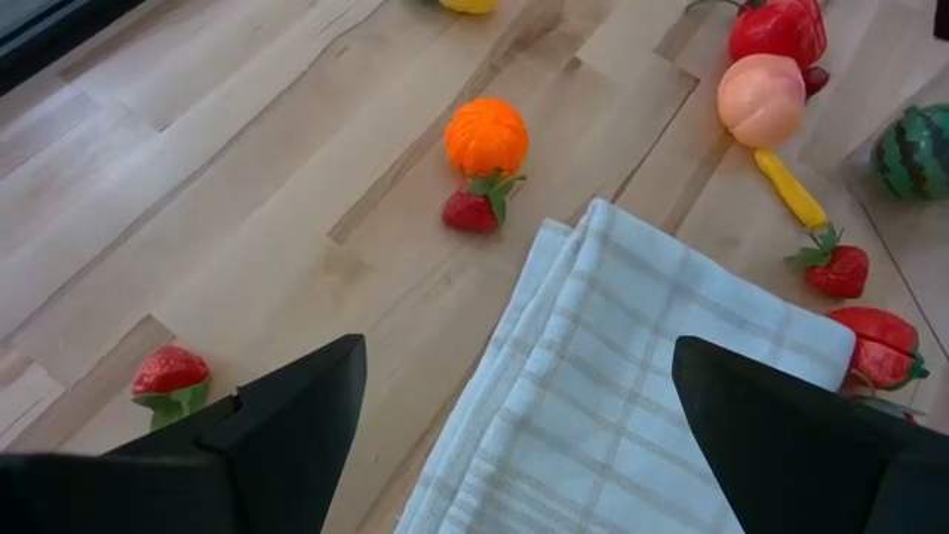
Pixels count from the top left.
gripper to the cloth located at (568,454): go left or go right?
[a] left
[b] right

b

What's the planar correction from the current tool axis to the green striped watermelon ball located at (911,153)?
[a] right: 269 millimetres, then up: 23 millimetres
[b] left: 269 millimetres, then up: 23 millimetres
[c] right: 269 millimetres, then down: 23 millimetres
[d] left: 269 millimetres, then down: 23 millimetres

a

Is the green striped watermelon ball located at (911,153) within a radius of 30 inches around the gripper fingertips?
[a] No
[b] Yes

b

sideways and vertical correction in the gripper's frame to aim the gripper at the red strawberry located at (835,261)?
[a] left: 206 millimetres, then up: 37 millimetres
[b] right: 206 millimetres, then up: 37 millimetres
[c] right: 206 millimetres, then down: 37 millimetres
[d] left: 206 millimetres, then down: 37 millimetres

c

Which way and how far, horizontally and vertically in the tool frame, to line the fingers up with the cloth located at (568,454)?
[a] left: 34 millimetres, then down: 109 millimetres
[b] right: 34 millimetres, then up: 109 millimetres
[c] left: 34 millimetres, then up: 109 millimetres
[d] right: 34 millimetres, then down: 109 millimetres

d

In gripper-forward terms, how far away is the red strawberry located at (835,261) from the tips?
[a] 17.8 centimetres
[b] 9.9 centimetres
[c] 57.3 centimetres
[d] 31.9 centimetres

a

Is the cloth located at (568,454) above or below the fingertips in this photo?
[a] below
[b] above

a

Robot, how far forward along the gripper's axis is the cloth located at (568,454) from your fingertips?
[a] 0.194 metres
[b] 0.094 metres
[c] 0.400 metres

b

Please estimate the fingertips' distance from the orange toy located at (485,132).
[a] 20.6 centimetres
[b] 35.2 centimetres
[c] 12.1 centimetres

a

